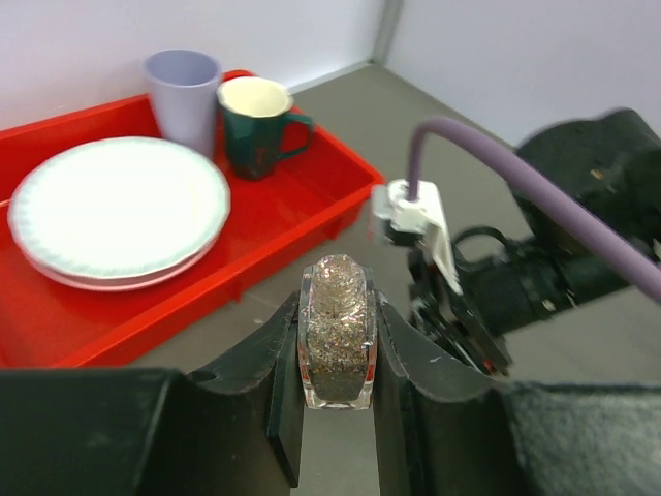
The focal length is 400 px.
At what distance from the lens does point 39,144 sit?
1.452ft

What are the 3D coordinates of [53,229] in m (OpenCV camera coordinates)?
(-0.280, -0.019, 0.395)

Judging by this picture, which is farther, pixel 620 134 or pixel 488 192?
pixel 488 192

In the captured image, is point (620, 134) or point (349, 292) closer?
point (349, 292)

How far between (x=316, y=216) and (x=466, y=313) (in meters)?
0.22

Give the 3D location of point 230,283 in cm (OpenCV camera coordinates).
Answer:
(-9.7, 3.2, 37.2)

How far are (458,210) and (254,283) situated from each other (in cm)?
32.6

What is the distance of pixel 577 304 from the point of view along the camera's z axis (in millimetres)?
253

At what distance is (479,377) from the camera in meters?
0.07

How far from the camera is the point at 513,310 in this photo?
0.857ft

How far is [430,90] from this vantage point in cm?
84.0

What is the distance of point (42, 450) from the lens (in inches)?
1.18

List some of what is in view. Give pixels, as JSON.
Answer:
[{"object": "clear glittery polish bottle", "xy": [336, 354]}]

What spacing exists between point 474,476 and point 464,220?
580 mm

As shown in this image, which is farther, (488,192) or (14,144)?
(488,192)

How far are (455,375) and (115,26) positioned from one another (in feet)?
1.82

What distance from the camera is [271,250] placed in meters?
0.39

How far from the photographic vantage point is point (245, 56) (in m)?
0.63
